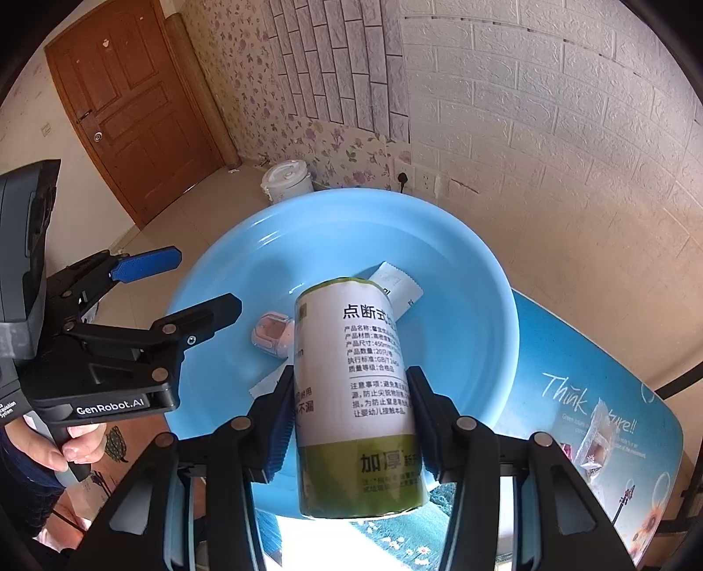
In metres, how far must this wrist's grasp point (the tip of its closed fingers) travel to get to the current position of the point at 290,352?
0.121

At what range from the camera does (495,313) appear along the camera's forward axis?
153 millimetres

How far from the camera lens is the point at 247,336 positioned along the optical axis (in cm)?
25.5

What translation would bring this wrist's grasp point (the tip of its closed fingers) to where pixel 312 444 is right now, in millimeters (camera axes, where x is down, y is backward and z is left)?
(12, 47, 15)

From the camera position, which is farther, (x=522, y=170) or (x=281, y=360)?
(x=522, y=170)

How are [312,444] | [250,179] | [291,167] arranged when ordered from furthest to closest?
1. [250,179]
2. [291,167]
3. [312,444]

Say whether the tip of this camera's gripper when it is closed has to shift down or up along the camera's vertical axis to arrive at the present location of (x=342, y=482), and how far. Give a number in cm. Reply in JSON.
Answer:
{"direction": "down", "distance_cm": 2.0}

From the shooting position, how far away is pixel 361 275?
286mm

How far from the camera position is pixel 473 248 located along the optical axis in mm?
182

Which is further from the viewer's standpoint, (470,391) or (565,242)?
(565,242)

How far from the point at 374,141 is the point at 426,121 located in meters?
0.250

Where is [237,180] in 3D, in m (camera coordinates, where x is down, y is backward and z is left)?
(-0.877, -1.678, 0.831)

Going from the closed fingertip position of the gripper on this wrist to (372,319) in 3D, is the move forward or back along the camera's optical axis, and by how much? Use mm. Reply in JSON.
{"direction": "back", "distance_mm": 29}

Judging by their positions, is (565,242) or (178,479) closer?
(178,479)

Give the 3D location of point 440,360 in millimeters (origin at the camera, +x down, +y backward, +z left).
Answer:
(50, -217, -75)

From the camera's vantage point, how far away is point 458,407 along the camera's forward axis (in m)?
0.141

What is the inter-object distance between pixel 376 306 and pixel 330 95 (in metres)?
0.995

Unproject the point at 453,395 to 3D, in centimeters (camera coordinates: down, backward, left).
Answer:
(6.1, -15.9, -6.6)

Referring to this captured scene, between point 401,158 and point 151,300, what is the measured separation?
1.389 m

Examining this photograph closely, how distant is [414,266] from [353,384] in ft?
0.591

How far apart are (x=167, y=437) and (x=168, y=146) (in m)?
2.320

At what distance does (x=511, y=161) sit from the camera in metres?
0.507

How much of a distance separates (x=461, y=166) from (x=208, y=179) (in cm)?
203.4

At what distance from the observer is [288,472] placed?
0.445 ft

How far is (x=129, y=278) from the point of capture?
0.490ft

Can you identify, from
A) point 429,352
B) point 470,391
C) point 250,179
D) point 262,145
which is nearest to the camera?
point 470,391

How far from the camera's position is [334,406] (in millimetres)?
84
